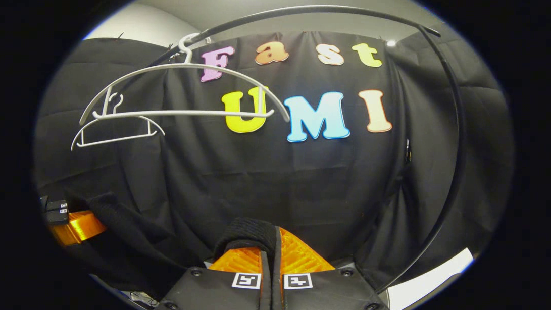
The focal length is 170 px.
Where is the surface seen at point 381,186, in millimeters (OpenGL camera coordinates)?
(670, -219, -846)

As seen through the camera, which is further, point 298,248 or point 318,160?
point 318,160

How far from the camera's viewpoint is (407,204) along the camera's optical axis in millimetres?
710

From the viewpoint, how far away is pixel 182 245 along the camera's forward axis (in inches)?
32.72

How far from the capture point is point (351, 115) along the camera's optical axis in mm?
839

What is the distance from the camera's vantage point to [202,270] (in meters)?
0.057

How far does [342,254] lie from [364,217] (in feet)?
1.389

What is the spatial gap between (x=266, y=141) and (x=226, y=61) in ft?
2.328

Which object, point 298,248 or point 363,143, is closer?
point 298,248

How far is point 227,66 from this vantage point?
0.922 meters

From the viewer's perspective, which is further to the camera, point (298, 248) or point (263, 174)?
point (263, 174)

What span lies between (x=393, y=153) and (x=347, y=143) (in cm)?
33.2

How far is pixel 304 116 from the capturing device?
2.896ft

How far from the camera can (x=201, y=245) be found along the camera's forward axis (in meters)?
0.995

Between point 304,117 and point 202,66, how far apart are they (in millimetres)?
741

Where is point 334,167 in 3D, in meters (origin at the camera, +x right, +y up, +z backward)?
(0.332, -0.077, -0.863)

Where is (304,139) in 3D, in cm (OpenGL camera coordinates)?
(16.2, 10.0, -88.1)

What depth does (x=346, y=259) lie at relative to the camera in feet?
3.232

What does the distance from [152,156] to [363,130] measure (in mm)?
1268

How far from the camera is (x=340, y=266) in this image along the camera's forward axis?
3.121 ft

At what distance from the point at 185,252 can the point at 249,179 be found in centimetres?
81.2
